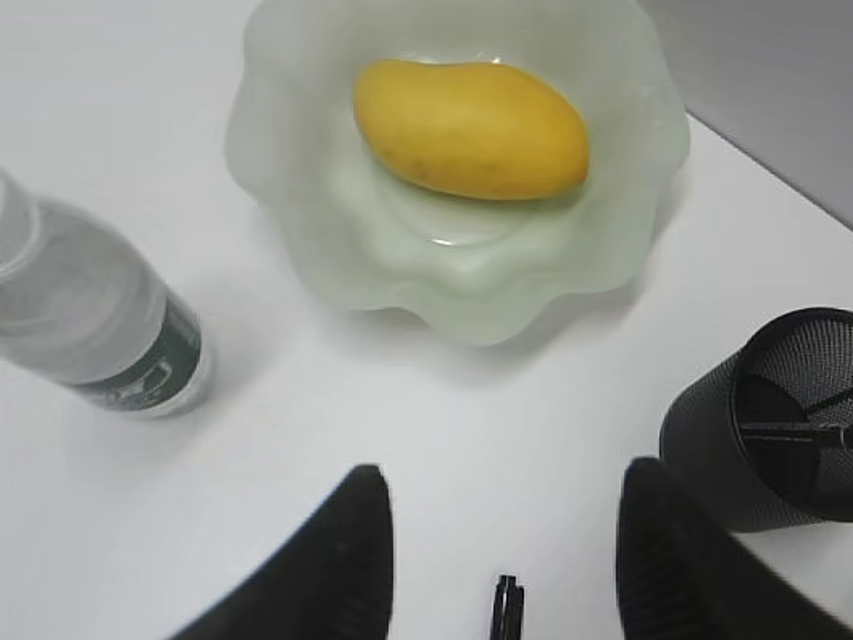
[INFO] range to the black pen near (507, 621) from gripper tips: 253mm.
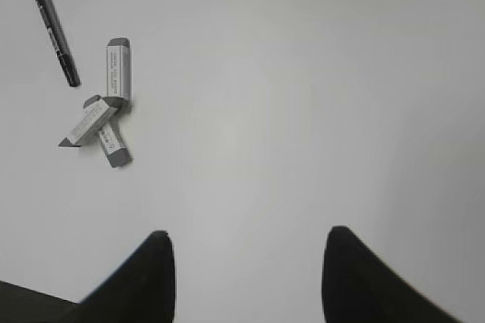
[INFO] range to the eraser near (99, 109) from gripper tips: 277mm.
